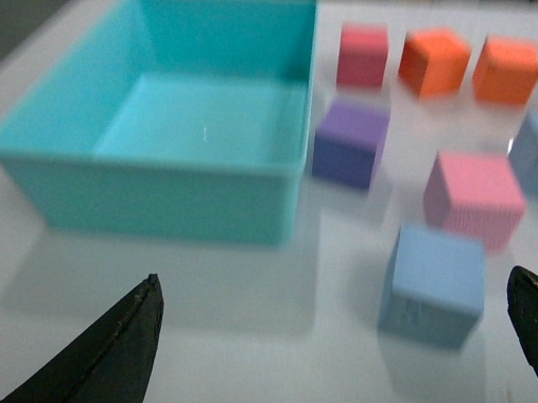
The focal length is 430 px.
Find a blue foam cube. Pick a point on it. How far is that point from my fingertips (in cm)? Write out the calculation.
Where the fingertips would meet: at (322, 271), depth: about 10.2 cm
Blue foam cube: at (435, 281), depth: about 27.4 cm
Forward = object depth - fingertip depth = 27.4 - 10.2 = 17.2 cm
Right of the fingertips: about 8.9 cm
Down from the fingertips: about 4.3 cm
Straight-line distance = sqrt(forward^2 + right^2 + down^2) = sqrt(17.2^2 + 8.9^2 + 4.3^2) = 19.8 cm
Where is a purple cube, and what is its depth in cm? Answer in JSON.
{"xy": [350, 138], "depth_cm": 37.7}
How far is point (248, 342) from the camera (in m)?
0.307
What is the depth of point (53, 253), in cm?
36.3
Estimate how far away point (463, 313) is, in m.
0.261
